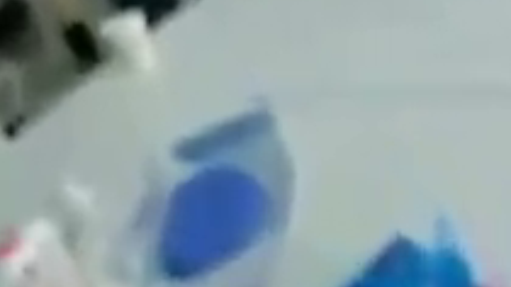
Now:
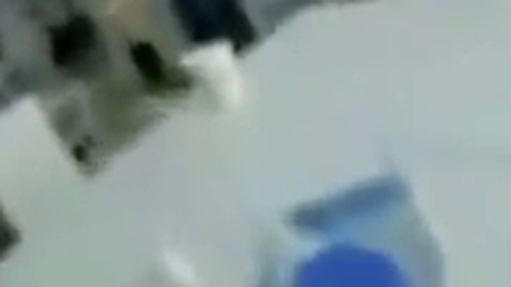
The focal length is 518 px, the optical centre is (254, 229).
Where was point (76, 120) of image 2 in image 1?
[8, 100]
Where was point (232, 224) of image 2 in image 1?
[129, 163]
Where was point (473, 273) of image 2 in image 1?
[323, 184]
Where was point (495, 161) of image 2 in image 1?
[359, 99]
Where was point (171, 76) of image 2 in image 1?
[99, 53]
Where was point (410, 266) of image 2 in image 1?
[266, 179]
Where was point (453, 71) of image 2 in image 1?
[340, 30]
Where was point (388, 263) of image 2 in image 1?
[248, 178]
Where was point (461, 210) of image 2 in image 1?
[321, 137]
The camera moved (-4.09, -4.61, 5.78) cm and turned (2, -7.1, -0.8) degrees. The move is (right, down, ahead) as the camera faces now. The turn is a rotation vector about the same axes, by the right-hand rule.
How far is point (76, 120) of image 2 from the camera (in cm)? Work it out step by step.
Match in image 1: (8, 100)
Lens distortion: too large to triangulate
Depth ≈ 255.0 cm
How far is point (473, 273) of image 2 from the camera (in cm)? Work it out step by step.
Match in image 1: (323, 184)
Lens distortion: too large to triangulate
Depth ≈ 30.0 cm
